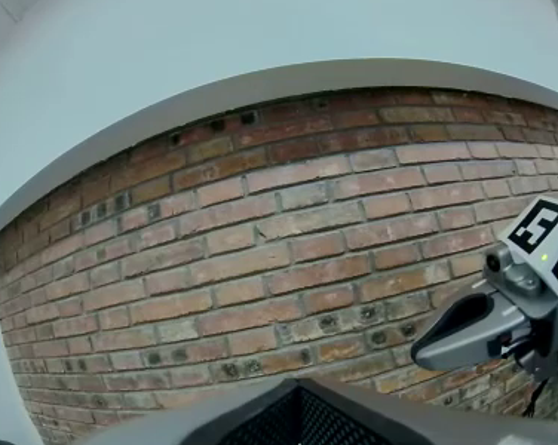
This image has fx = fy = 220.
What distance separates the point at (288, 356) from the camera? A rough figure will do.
436 mm.
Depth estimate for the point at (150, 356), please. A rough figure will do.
454 mm.
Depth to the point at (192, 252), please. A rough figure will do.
500 mm.
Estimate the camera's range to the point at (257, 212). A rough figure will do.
509 mm.
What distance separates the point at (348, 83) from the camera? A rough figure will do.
487 mm.
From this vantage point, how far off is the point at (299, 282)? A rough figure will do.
469 mm.
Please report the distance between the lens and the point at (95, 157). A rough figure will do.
499 mm.
